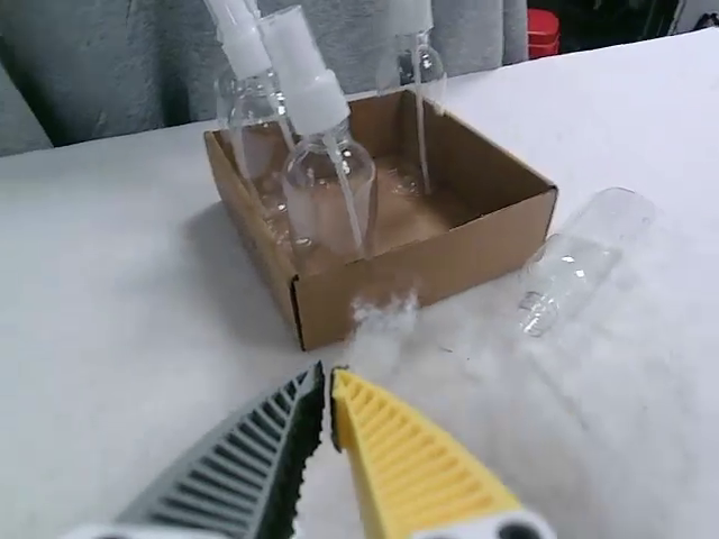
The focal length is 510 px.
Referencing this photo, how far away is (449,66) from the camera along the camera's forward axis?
50.1 cm

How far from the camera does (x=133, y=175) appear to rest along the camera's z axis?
382 mm

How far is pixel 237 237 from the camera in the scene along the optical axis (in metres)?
0.33

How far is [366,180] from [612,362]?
150 millimetres

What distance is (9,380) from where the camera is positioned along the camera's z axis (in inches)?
9.78

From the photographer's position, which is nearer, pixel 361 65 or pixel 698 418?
pixel 698 418

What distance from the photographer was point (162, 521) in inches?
3.09

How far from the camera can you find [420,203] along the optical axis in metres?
0.35

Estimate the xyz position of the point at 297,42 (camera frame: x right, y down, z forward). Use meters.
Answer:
(-0.022, -0.078, 0.174)

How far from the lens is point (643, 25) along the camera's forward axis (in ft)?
5.73

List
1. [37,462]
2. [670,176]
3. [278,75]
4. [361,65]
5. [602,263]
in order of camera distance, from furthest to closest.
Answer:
[361,65] > [670,176] > [602,263] > [37,462] > [278,75]

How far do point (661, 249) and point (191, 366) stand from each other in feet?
0.91

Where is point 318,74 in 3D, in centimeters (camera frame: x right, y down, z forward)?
(-1.5, -7.0, 18.1)

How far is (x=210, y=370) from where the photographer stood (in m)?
0.25

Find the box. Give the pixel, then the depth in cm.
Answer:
[449, 264], 26.2 cm

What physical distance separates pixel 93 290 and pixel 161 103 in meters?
0.20

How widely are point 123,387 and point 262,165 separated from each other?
0.13 metres

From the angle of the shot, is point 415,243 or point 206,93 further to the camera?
point 206,93
